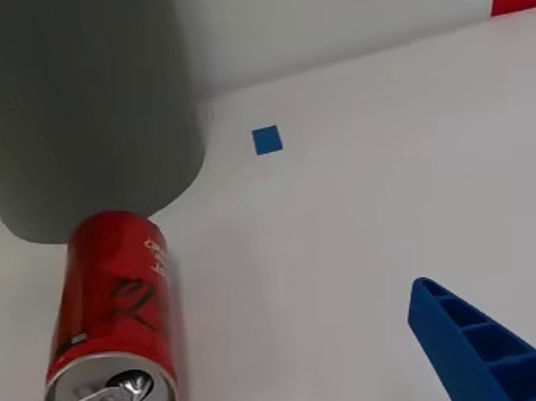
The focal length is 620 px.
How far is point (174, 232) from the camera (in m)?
0.379
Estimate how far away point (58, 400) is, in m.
0.241
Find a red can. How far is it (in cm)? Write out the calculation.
Pixel: (110, 368)
Opposite edges: (55, 331), (168, 331)
Size in the image = 168 - 55 = 113 px
Real size ≈ 4.7 cm
Distance = focal length × real size / size in the image = 620 × 4.7 / 113 = 25.8 cm
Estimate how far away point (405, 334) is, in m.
0.265
